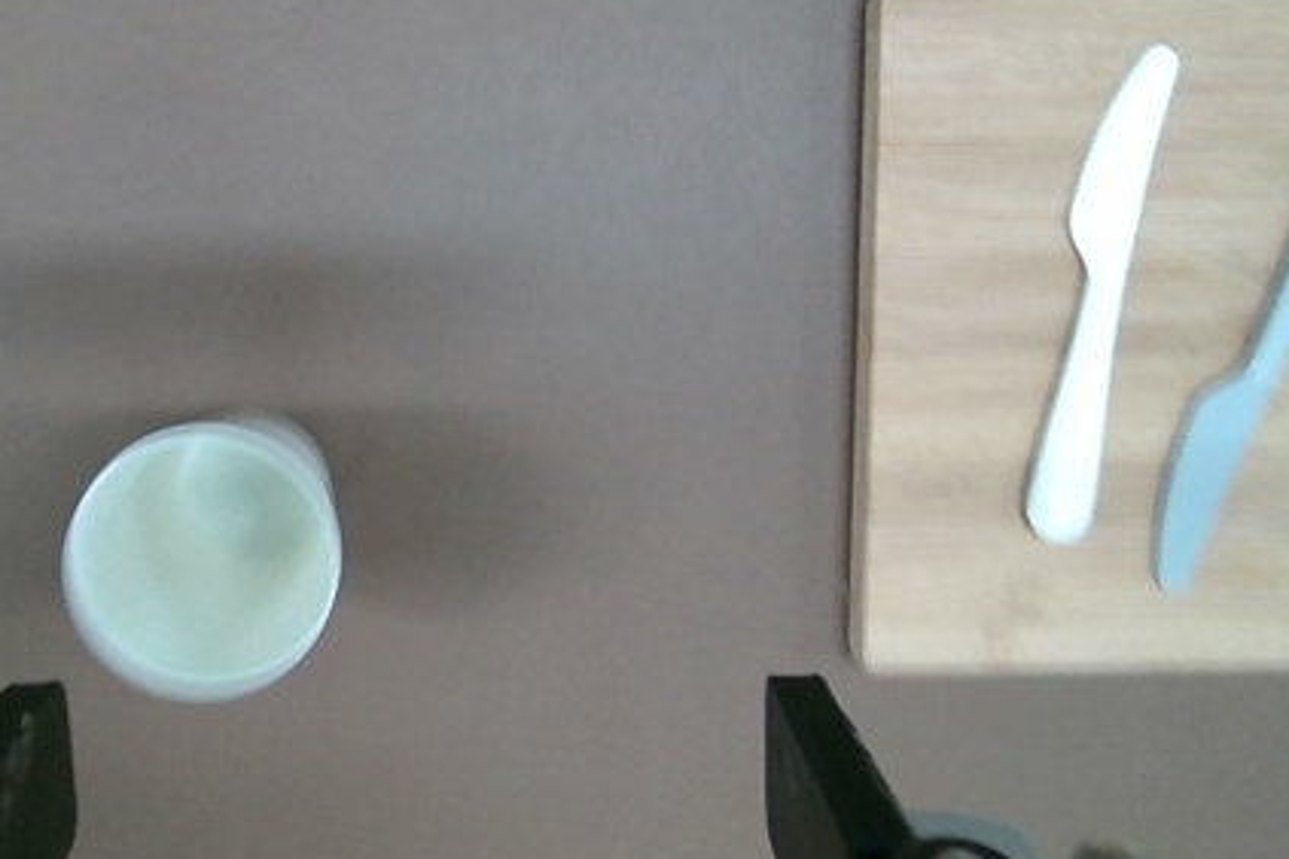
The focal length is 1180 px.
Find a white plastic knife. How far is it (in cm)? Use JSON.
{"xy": [1113, 178], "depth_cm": 40.2}
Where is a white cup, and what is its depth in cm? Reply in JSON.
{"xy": [172, 625], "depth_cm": 34.5}
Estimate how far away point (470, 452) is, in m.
0.413
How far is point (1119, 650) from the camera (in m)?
0.414
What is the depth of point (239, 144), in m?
0.404
